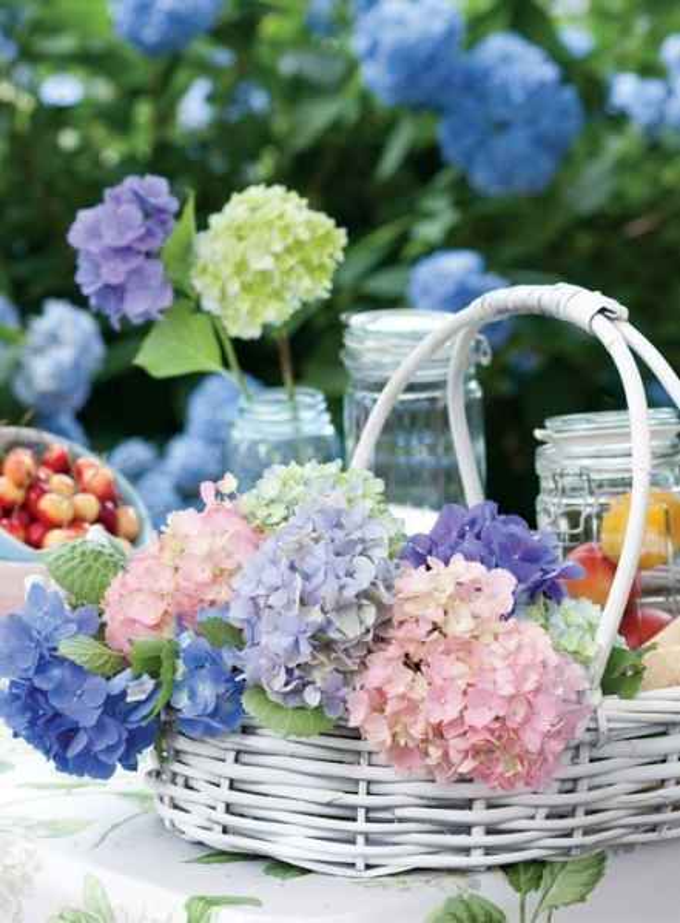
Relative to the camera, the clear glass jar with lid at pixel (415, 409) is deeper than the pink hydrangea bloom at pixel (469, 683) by 0.89 metres.
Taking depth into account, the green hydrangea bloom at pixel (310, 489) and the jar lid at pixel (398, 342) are 0.69 metres apart.
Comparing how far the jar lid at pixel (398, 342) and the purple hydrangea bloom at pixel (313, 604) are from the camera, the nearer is the purple hydrangea bloom.
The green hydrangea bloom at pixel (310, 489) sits 2.27 metres from the camera.
